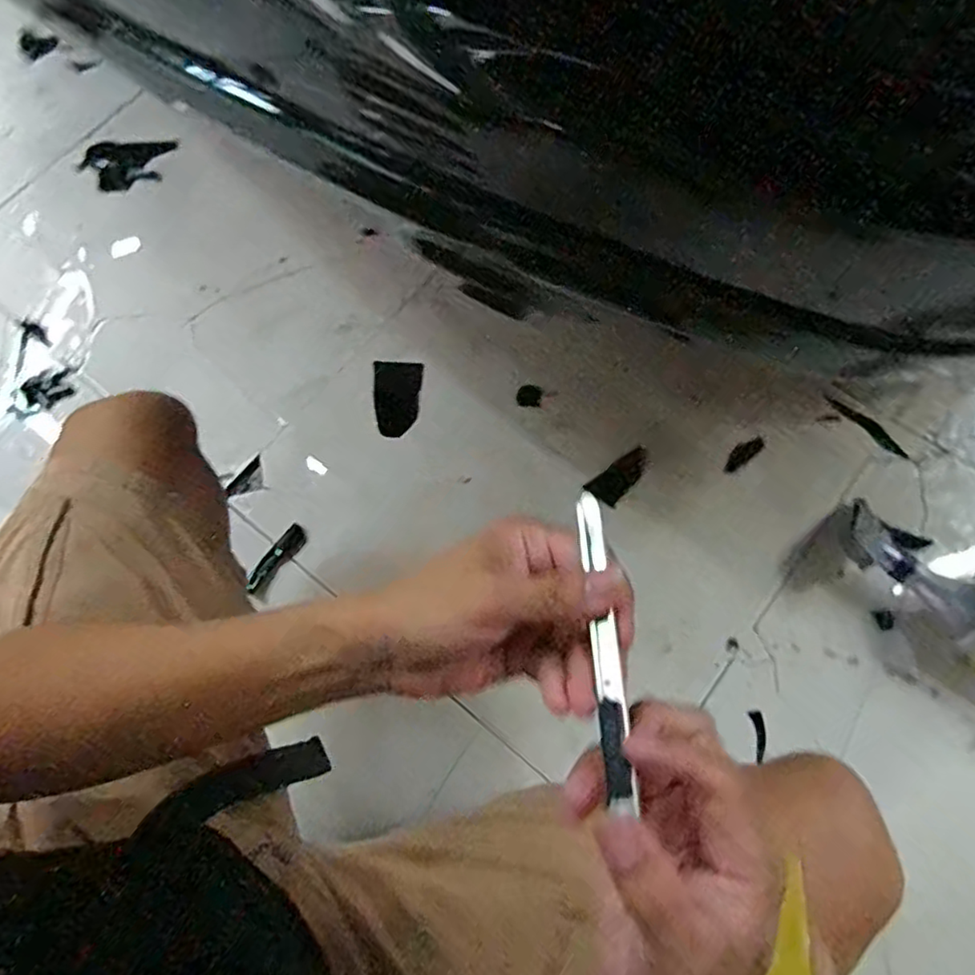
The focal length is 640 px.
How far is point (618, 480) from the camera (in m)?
0.79
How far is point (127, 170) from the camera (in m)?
0.97
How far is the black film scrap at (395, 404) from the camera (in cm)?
84.0
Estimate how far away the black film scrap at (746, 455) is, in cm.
79.3
